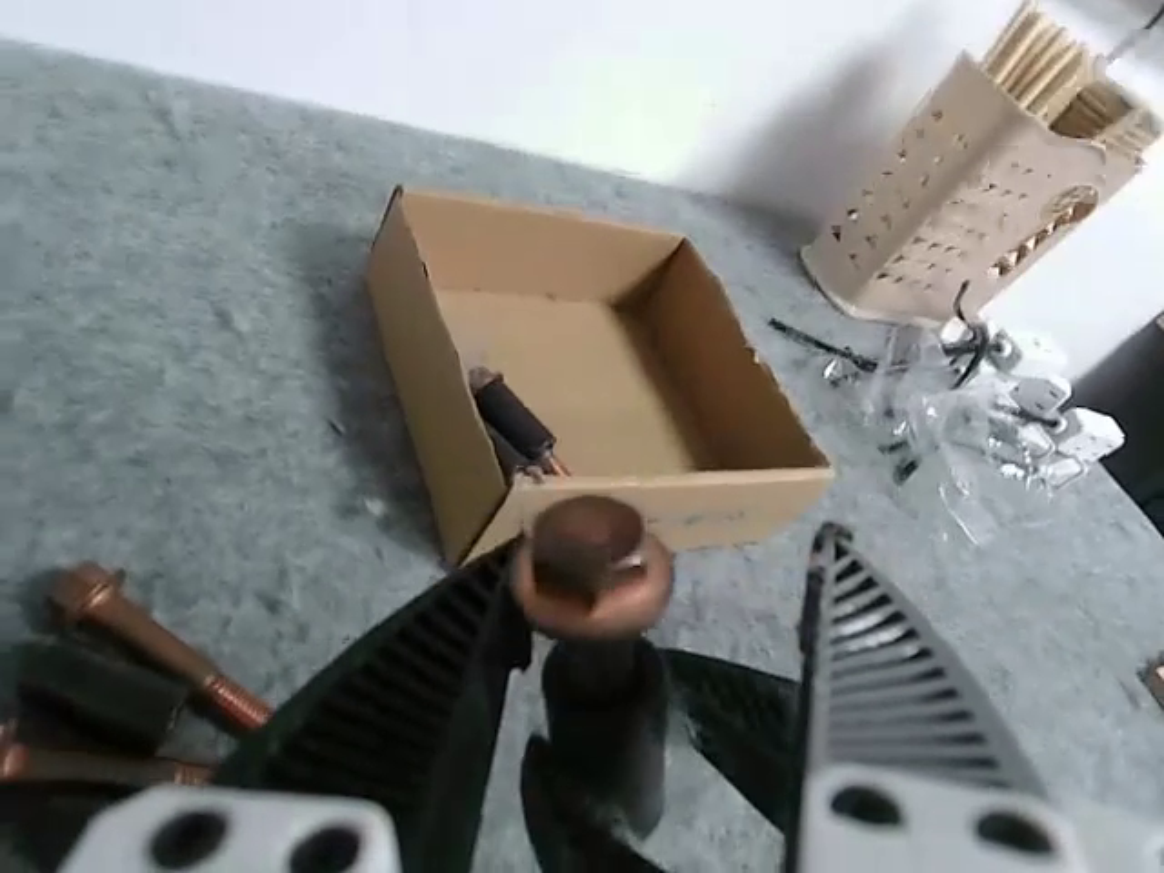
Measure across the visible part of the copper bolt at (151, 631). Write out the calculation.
Physical span: about 5.3 cm
Edges: (60, 577), (241, 685)
Span in the image = sqrt((241 - 60)^2 + (685 - 577)^2) = 211 px
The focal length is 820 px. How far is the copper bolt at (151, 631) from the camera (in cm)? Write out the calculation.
Distance = focal length * physical span / span in the image = 820 * 5.3 / 211 = 20.6 cm
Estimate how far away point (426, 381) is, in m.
0.295
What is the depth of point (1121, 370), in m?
1.177
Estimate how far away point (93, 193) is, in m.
0.313
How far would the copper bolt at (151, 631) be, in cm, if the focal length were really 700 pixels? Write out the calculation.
Distance = focal length * physical span / span in the image = 700 * 5.3 / 211 = 17.6 cm
